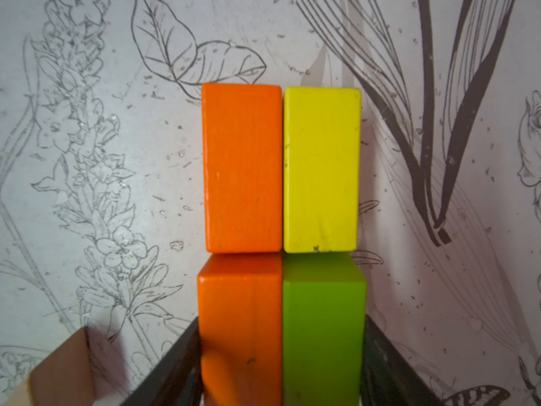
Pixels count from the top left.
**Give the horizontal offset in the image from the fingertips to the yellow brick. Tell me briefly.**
Estimate: 1.5 centimetres to the right.

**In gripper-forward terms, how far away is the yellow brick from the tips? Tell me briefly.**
2.1 centimetres ahead.

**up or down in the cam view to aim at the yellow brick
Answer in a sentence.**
Shift up.

